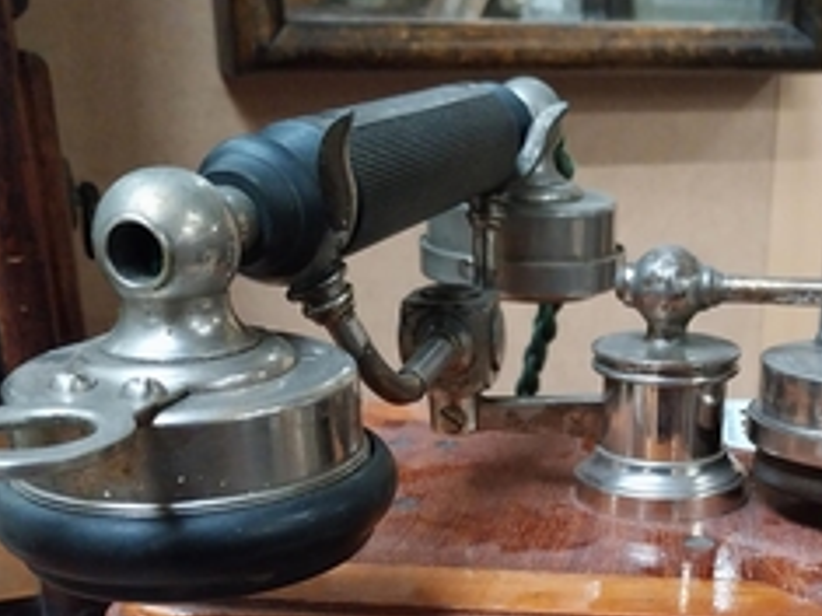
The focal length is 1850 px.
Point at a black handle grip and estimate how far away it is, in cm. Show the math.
Location: (379, 162)
Endpoints: (257, 208), (529, 117)
Apparent size = sqrt((529 - 257)**2 + (208 - 117)**2) = 287 px
Actual size ~ 7.2 cm
Depth = focal length * actual size / apparent size = 1850 * 7.2 / 287 = 46.4 cm
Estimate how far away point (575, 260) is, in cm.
57.8
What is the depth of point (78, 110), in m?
0.706
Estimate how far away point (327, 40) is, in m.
0.704
